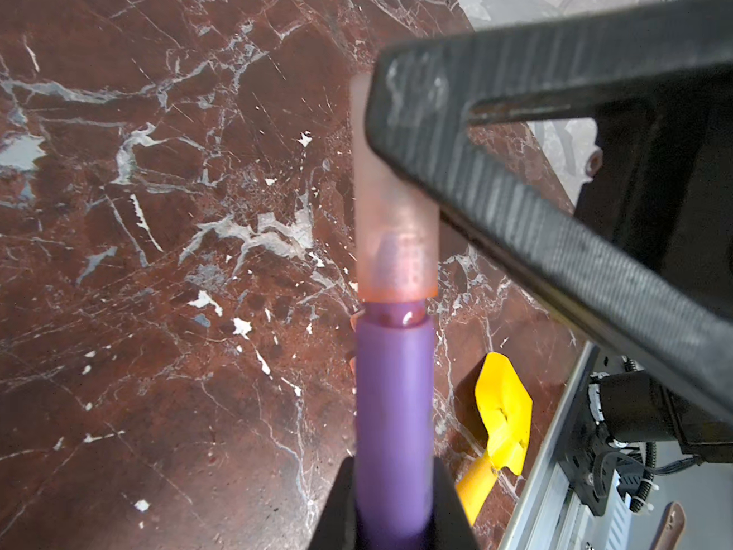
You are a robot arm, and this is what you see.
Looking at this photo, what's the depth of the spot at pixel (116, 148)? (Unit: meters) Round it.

0.21

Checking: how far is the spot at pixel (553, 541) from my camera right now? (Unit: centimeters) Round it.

29

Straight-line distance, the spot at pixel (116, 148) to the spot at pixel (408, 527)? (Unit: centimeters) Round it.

22

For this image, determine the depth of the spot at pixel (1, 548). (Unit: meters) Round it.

0.15

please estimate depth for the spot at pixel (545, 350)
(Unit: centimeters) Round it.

38

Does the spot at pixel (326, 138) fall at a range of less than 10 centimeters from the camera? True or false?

false

